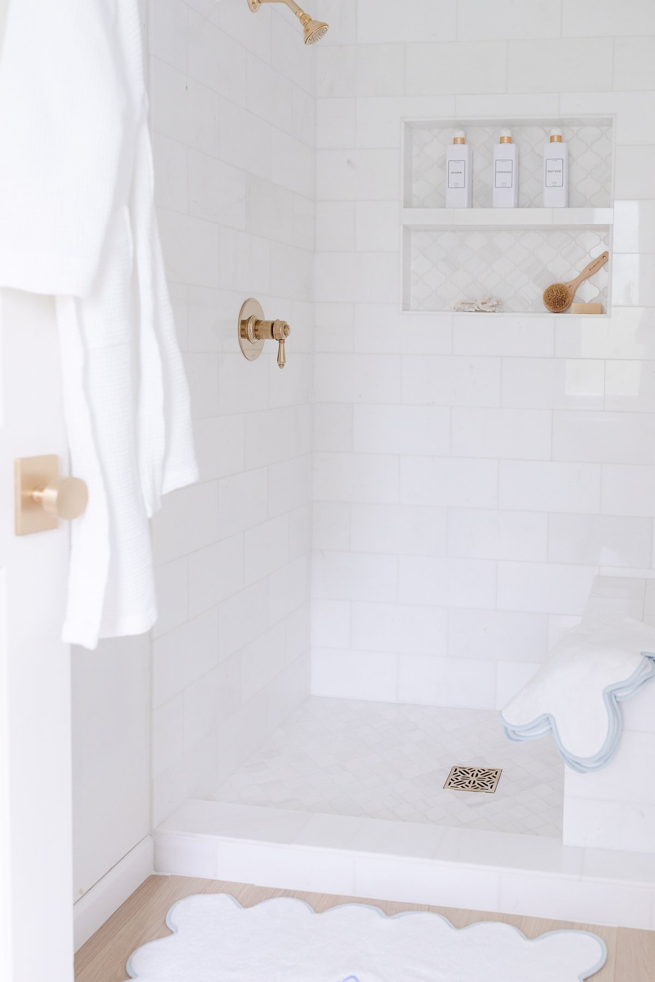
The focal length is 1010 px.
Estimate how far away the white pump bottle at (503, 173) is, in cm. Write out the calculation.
Opposite edges: (506, 129), (504, 208)
True size ≈ 27.6 cm
Size in the image = sqrt((506 - 504)^2 + (208 - 129)^2) = 79 px
Distance from the camera = focal length * true size / size in the image = 1010 * 27.6 / 79 = 352.9 cm
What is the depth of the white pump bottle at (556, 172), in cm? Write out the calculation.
Opposite edges: (556, 128), (555, 207)
True size ≈ 27.5 cm
Size in the image = sqrt((556 - 555)^2 + (207 - 128)^2) = 79 px
Distance from the camera = focal length * true size / size in the image = 1010 * 27.5 / 79 = 351.6 cm
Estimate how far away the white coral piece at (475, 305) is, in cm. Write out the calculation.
Opposite edges: (455, 305), (502, 305)
True size ≈ 16.7 cm
Size in the image = 502 - 455 = 47 px
Distance from the camera = focal length * true size / size in the image = 1010 * 16.7 / 47 = 358.9 cm
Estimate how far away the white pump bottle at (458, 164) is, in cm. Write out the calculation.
Opposite edges: (459, 130), (458, 208)
True size ≈ 27.6 cm
Size in the image = sqrt((459 - 458)^2 + (208 - 130)^2) = 78 px
Distance from the camera = focal length * true size / size in the image = 1010 * 27.6 / 78 = 357.4 cm
